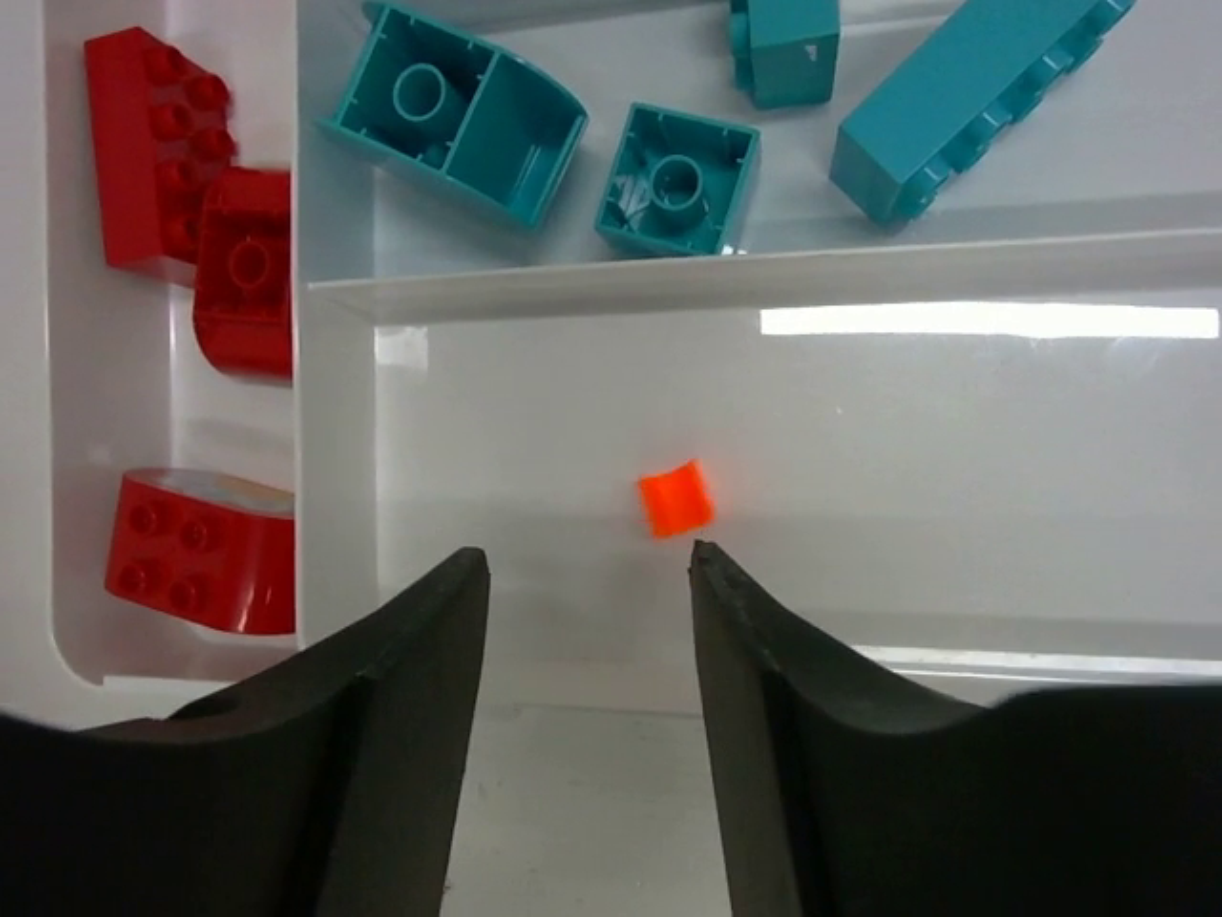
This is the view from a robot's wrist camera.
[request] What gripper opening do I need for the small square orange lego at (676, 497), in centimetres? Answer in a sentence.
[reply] A gripper closing on the small square orange lego at (676, 497) needs an opening of about 1.7 centimetres.
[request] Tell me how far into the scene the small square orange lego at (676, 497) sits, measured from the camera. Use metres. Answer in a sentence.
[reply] The small square orange lego at (676, 497) lies at roughly 0.199 metres from the camera.
